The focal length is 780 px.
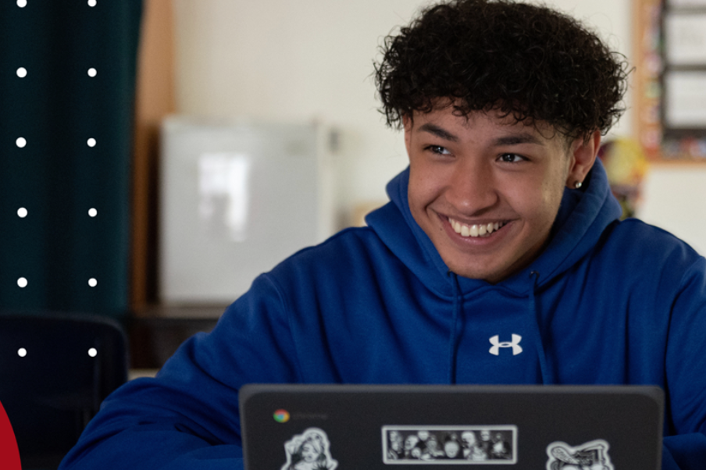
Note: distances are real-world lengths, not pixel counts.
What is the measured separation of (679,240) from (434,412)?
2.51 ft

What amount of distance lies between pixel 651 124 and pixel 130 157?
2331 millimetres

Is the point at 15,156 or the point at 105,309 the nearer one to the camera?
the point at 15,156

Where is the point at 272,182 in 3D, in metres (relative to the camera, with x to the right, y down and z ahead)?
(-0.33, -0.21, 3.13)

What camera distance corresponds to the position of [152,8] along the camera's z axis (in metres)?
3.25

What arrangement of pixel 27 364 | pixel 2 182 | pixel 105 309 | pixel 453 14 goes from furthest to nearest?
pixel 105 309 > pixel 2 182 > pixel 27 364 > pixel 453 14

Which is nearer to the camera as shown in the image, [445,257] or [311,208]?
[445,257]

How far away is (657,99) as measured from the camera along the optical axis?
142 inches

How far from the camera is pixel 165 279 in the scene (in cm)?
314

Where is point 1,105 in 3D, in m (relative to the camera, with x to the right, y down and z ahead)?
(-0.90, -0.33, 1.98)

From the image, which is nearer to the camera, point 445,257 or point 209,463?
point 209,463

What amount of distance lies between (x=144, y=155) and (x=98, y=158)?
0.68 meters

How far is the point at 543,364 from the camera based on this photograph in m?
1.06

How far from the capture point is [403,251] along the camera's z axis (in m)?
1.14

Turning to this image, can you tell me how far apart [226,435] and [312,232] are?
2095 millimetres

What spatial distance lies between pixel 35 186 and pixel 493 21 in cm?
158

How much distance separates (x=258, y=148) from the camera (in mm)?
3129

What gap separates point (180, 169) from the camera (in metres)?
3.13

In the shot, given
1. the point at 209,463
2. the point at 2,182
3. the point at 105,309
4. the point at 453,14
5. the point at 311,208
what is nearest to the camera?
the point at 209,463

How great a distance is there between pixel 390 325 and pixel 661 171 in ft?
9.43

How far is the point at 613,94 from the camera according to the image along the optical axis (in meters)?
1.09

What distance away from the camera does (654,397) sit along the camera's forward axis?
0.55 m

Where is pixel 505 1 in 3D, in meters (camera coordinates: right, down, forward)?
(0.20, -0.31, 1.05)
